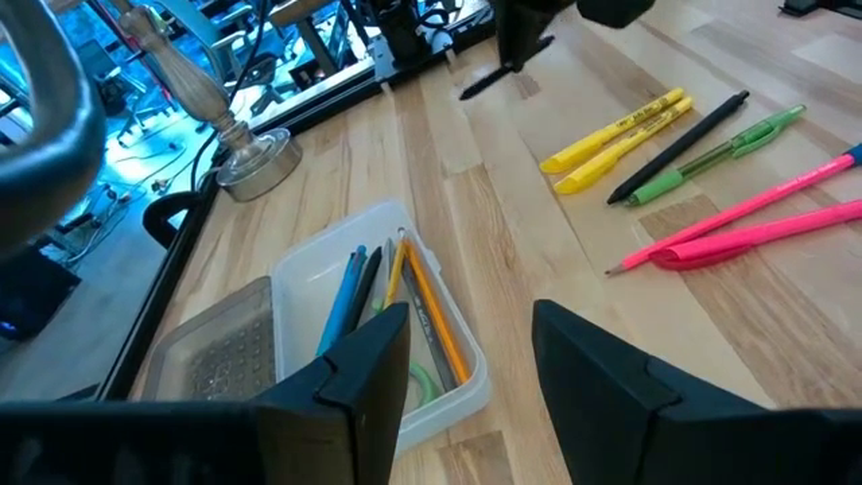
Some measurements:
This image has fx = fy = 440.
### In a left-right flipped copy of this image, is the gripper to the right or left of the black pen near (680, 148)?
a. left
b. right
b

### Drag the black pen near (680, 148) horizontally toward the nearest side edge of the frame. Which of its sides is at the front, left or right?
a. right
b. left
a

